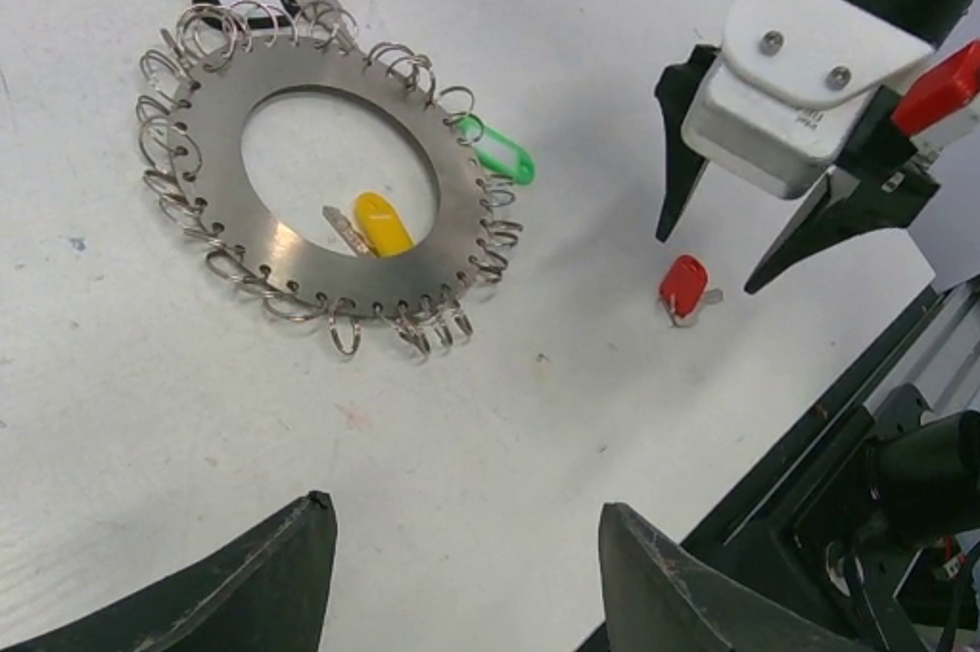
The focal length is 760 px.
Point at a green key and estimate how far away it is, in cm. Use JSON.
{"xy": [501, 152], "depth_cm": 37.5}
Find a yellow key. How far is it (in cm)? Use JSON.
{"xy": [380, 221], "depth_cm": 31.6}
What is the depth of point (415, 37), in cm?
37.7
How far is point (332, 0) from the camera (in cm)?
35.5
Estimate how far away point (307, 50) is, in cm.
32.8
